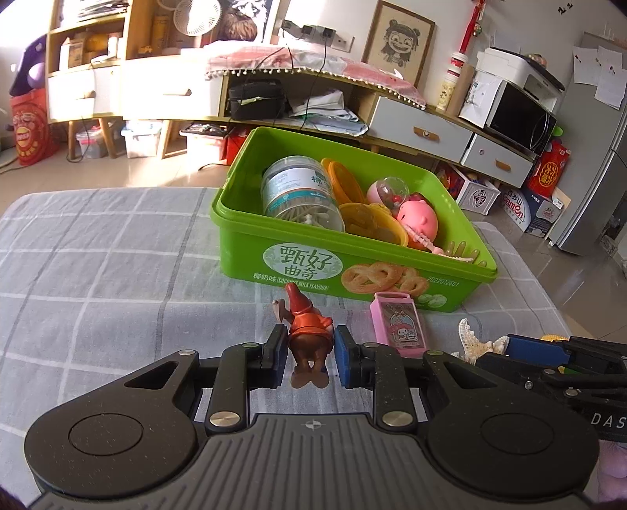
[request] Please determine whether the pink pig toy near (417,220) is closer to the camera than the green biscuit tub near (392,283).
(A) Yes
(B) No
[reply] (B)
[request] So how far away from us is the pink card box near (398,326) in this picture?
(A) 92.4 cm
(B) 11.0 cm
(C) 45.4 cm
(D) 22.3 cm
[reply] (D)
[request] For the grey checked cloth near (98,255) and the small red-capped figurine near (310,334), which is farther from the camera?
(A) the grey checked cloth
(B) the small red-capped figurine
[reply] (A)
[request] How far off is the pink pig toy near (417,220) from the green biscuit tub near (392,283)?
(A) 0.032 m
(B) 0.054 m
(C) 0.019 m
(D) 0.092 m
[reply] (D)
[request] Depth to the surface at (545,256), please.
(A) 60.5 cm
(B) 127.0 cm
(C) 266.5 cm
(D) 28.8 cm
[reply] (B)
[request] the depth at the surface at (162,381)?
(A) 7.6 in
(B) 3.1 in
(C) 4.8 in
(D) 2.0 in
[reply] (B)
